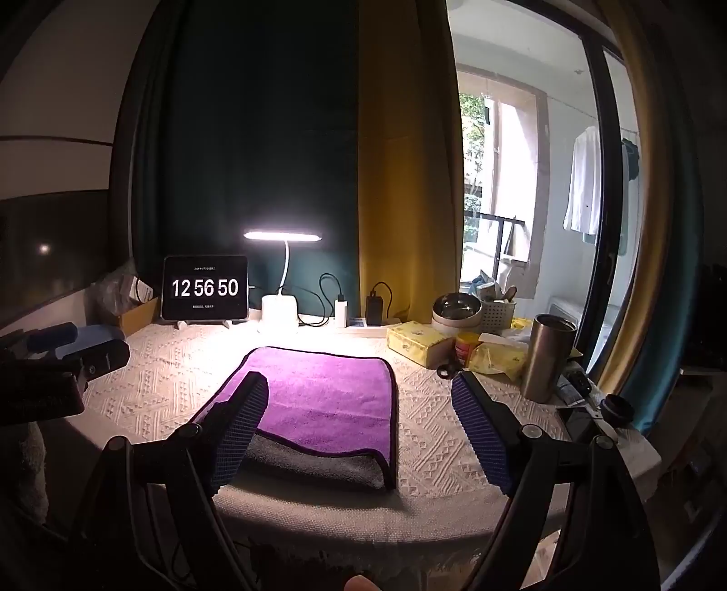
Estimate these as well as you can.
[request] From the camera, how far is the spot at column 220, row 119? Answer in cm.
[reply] Estimated at 57.7 cm.
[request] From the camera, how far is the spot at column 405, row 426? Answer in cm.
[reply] Estimated at 38.5 cm.
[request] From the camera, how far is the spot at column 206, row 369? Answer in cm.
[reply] Estimated at 47.1 cm.
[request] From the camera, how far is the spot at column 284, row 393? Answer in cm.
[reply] Estimated at 43.8 cm.
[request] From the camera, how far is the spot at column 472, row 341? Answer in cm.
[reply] Estimated at 54.0 cm.
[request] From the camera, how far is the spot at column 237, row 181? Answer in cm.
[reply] Estimated at 65.0 cm.
